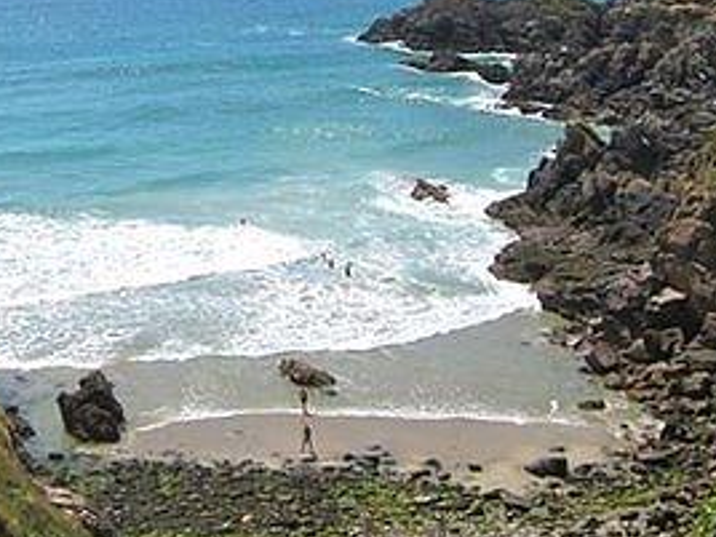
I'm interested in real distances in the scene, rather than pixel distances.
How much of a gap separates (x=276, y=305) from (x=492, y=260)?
855cm

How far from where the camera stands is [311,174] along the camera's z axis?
5914 centimetres

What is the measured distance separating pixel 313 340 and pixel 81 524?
21344 millimetres

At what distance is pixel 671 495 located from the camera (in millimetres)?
30417

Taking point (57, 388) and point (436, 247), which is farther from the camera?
point (436, 247)

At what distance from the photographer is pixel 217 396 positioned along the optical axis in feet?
119

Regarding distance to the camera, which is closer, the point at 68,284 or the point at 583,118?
the point at 68,284

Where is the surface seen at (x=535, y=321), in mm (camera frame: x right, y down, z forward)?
(5291, 1587, 42031)

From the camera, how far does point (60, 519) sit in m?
17.2

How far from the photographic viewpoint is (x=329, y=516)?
96.7ft

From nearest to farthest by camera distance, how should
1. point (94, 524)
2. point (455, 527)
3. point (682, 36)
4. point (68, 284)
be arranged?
point (94, 524) < point (455, 527) < point (68, 284) < point (682, 36)

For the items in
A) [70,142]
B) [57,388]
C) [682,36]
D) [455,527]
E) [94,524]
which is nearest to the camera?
[94,524]

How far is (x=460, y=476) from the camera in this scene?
3164 cm

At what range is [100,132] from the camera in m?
63.9

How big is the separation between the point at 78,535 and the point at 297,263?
29.8 meters

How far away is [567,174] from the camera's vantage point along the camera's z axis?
5268 centimetres

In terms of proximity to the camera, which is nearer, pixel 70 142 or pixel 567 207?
pixel 567 207

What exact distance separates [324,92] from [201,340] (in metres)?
39.3

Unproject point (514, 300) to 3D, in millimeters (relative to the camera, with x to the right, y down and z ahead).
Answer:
(4843, 986, 43664)

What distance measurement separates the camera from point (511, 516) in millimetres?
29591

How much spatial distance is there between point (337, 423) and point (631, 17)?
5209 cm

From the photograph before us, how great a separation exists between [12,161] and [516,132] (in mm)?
24370

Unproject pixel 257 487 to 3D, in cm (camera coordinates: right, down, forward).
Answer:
(-224, 487, 3083)
